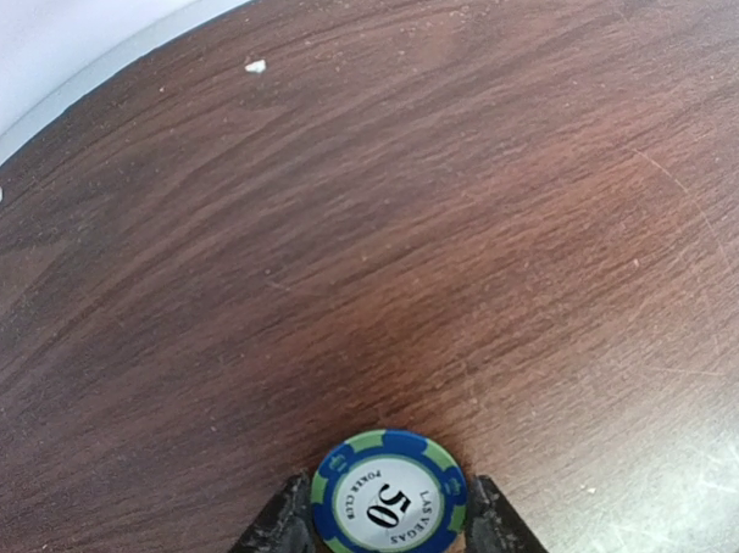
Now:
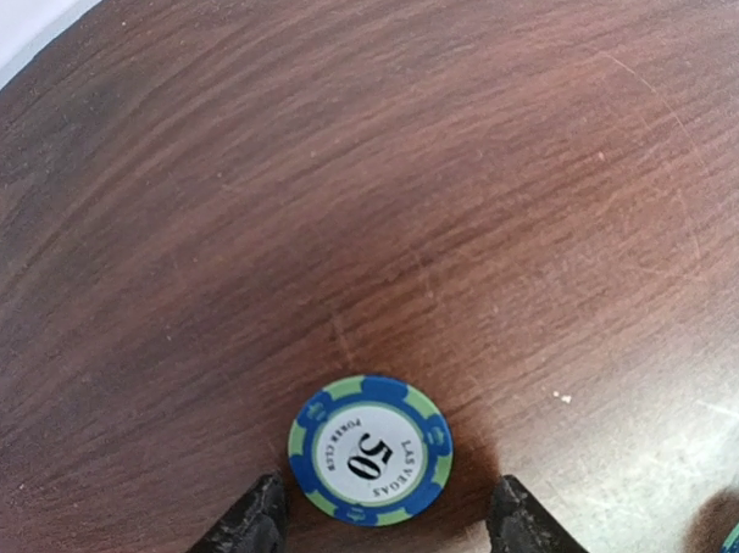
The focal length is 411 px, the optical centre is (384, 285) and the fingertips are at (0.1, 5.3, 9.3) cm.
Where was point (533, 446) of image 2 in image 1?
[560, 533]
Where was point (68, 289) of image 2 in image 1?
[104, 367]
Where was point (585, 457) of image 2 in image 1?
[605, 539]
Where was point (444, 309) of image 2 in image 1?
[486, 414]
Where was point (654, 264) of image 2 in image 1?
[677, 364]
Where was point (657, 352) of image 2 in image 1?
[675, 443]
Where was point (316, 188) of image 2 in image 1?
[367, 294]
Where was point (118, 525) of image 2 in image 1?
out of view
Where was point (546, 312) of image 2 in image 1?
[579, 414]
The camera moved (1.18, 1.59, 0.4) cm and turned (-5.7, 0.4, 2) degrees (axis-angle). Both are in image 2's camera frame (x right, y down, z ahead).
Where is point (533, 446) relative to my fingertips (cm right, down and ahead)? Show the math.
Match in image 1: (560, 533)
Lens distortion: too large to triangulate
Depth by eye ≈ 9.6 cm
Right of the camera ≈ 3.8 cm
Down from the camera ≈ 4.2 cm
Offset = (right, down, depth) - fingertips = (3.8, 4.2, 9.6) - (0.1, 5.3, 9.3) = (3.7, -1.1, 0.3) cm
Between the fingers? maybe
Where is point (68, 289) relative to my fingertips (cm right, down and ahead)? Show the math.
Match in image 1: (104, 367)
Lens distortion: too large to triangulate
Depth by eye ≈ 9.9 cm
Right of the camera ≈ -9.5 cm
Down from the camera ≈ 0.1 cm
Offset = (right, down, depth) - fingertips = (-9.5, 0.1, 9.9) - (0.1, 5.3, 9.3) = (-9.6, -5.2, 0.6) cm
Between the fingers? no
